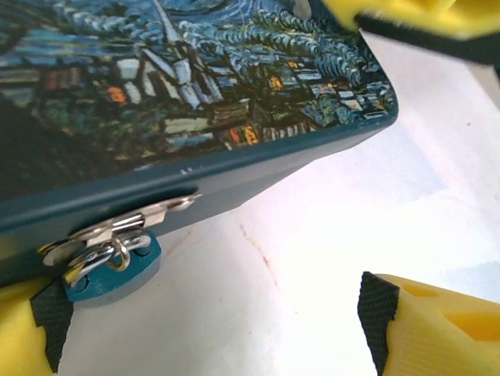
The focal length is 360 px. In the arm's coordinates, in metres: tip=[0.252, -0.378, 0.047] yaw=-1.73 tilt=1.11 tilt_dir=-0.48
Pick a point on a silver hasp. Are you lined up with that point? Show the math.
Silver hasp: at (123, 222)
Where the gripper would land if lowered straight down: (157, 313)
Gap right in the image ≈ -0.033 m
Gap up in the image ≈ 0.005 m
Image right, in the arm's axes = (cos(yaw), sin(yaw)) = (cos(-1.73), sin(-1.73)) = (-0.159, -0.987)
Image up, in the arm's axes = (-sin(yaw), cos(yaw)) = (0.987, -0.159)
Move = gap right * image right + gap up * image up = -0.033 * (-0.159, -0.987) + 0.005 * (0.987, -0.159) = (0.010, 0.032) m
Goal = tip + move = (0.252, -0.378) + (0.010, 0.032) = (0.262, -0.346) m
Length of the move = sqrt(0.010^2 + 0.032^2) = 0.034 m
Lined up (within 0.02 m)? 0.034 >= 0.02, so no
